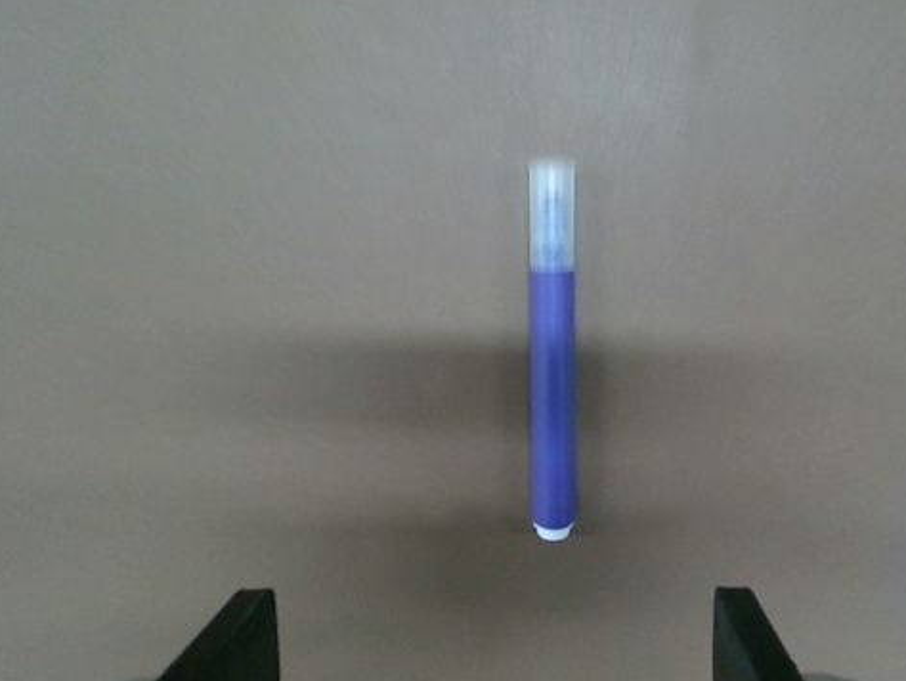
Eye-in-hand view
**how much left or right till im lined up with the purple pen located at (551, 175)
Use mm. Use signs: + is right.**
13

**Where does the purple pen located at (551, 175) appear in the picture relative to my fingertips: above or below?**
above

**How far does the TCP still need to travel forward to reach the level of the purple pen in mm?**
98

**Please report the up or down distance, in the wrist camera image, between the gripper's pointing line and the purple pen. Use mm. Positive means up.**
105

